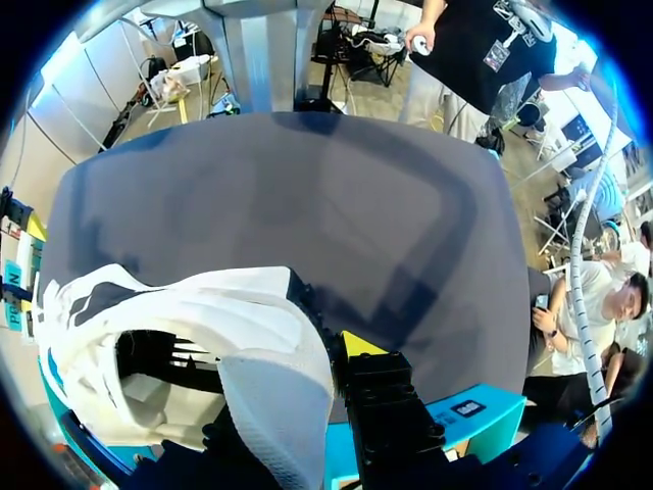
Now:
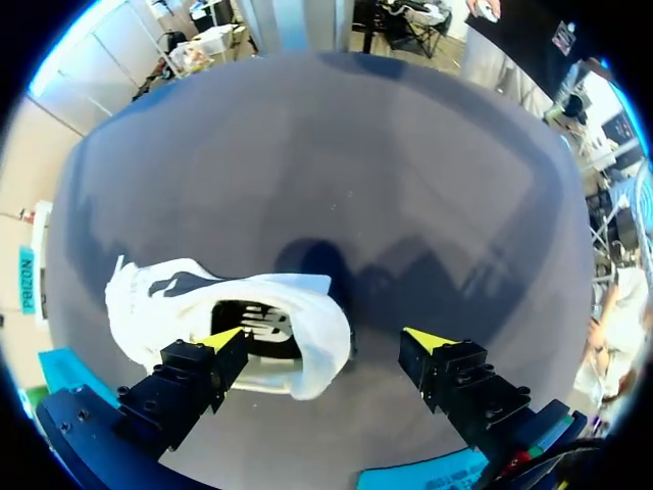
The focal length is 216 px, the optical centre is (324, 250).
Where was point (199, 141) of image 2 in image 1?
[193, 185]
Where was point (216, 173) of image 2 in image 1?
[207, 209]
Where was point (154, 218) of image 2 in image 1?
[162, 238]
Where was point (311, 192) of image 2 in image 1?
[268, 222]
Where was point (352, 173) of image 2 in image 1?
[292, 209]
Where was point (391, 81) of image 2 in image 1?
[325, 137]
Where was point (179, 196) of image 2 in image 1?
[181, 223]
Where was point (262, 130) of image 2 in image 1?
[237, 180]
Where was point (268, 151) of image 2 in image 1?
[241, 195]
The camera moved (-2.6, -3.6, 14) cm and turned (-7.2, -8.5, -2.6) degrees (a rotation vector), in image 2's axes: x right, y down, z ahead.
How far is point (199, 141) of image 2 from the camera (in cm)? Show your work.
Same point in image 1: (193, 185)
Lens distortion: too large to triangulate
Estimated depth ~ 23.3 cm
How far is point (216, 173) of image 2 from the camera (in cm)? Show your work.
Same point in image 1: (207, 209)
Lens distortion: too large to triangulate
Estimated depth ~ 22.6 cm
